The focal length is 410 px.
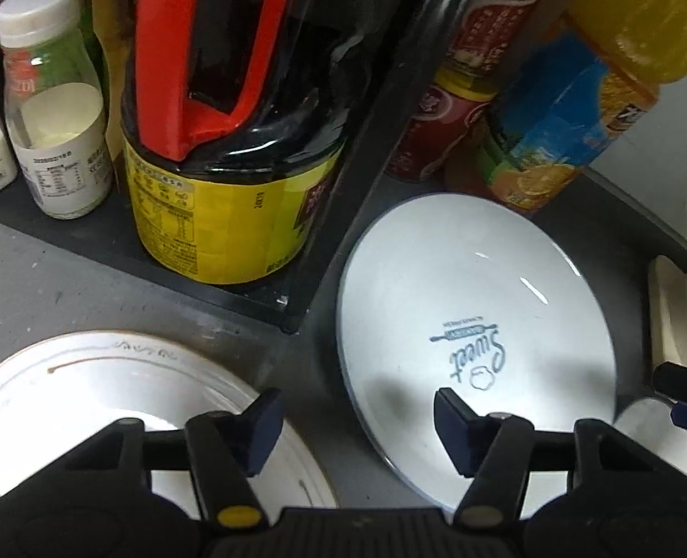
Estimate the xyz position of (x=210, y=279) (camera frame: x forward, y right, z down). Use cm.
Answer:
(20.4, -6.7, 0.0)

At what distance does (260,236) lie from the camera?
18.2 centimetres

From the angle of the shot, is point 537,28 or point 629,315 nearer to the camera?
point 537,28

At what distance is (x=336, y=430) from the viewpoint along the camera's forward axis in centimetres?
22.3

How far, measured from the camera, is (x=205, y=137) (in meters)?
0.137

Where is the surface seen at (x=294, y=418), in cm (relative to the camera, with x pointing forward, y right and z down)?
(21.9, -2.7, 7.5)

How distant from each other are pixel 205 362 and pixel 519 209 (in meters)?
0.228

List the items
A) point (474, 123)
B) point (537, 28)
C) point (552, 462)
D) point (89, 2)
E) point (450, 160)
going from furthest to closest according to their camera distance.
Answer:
point (450, 160) > point (474, 123) > point (537, 28) > point (89, 2) > point (552, 462)

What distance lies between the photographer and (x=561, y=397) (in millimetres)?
250

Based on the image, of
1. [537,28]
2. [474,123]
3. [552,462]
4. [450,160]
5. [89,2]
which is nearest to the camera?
[552,462]

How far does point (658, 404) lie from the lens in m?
0.252

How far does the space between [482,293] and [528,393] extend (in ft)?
0.245

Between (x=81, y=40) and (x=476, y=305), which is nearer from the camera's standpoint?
(x=81, y=40)

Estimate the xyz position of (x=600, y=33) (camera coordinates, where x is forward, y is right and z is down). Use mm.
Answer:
(164, 133, -132)

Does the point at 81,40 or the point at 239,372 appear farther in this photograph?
the point at 239,372

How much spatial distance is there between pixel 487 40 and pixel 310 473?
0.247m

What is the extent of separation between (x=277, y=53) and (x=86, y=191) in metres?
0.155

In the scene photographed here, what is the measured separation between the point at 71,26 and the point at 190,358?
16.6 cm

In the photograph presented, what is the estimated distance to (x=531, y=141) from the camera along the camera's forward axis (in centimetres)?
23.3

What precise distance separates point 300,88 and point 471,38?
0.445ft

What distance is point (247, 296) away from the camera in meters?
0.215

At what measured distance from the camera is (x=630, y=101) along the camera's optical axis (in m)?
0.179

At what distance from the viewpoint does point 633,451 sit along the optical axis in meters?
0.071
